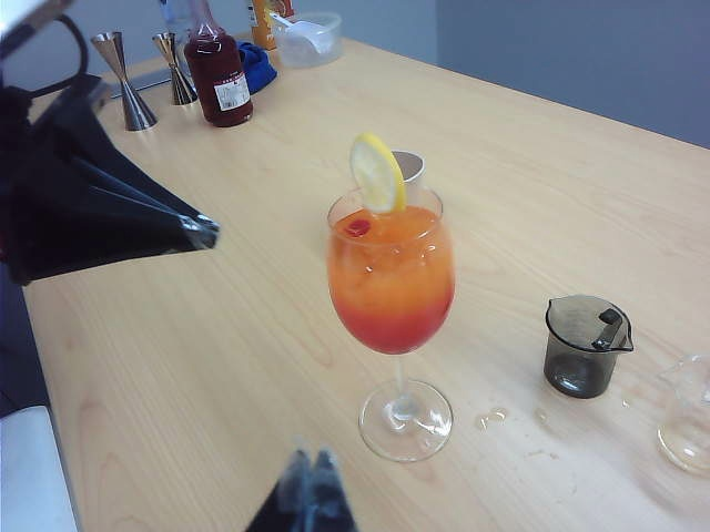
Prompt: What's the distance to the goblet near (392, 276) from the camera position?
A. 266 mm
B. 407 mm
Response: A.

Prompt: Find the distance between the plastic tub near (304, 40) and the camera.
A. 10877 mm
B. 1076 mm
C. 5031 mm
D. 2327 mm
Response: B.

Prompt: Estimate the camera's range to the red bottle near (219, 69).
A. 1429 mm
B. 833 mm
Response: B.

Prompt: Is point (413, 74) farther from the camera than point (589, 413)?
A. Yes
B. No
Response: A.

